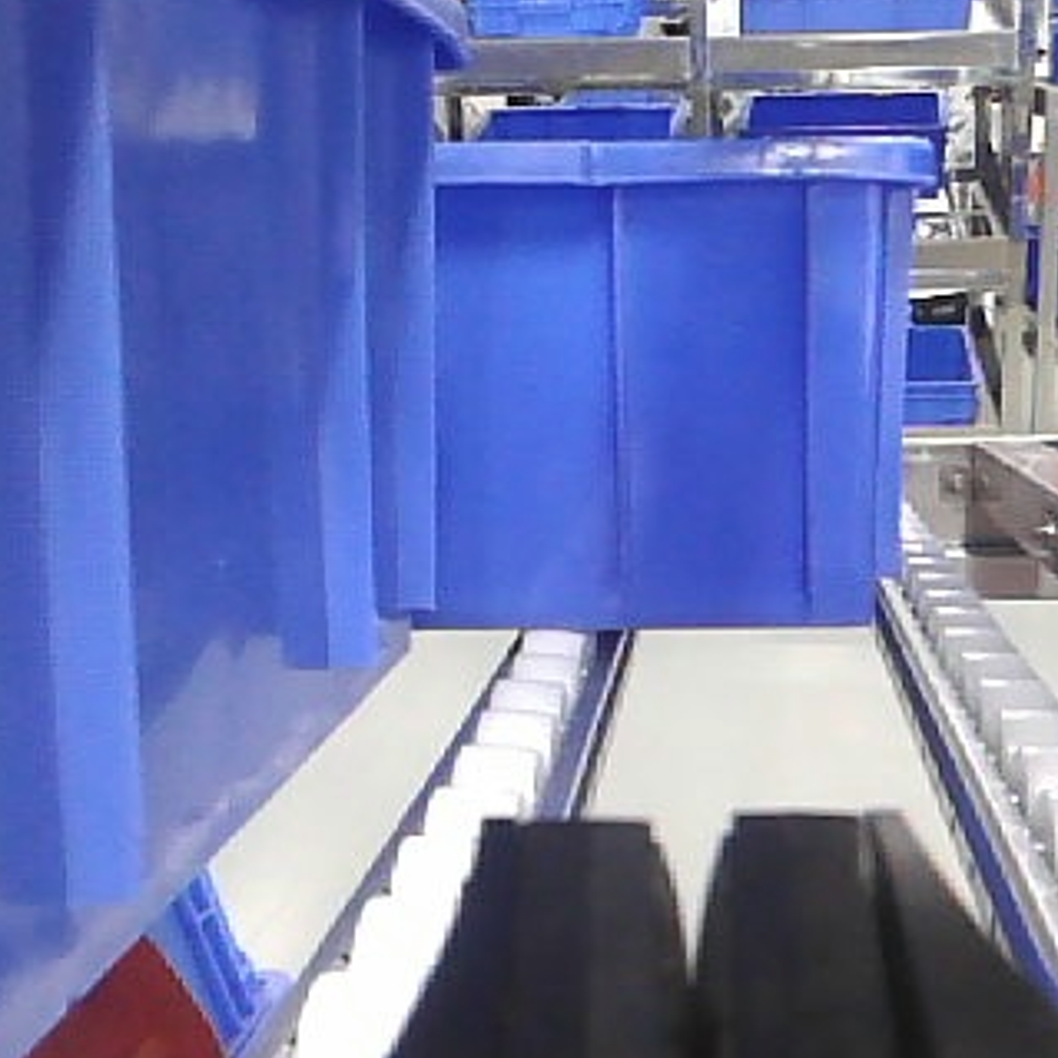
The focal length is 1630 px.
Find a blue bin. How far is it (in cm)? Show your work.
Pixel: (674, 316)
Opposite edges: (676, 144), (676, 625)
Apparent size = 625 - 144 = 481 px
True size ~ 17.0 cm
Distance from the camera = focal length * true size / apparent size = 1630 * 17.0 / 481 = 57.6 cm
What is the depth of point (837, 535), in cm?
58.9
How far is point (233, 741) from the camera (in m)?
0.333
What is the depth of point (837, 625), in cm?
59.2
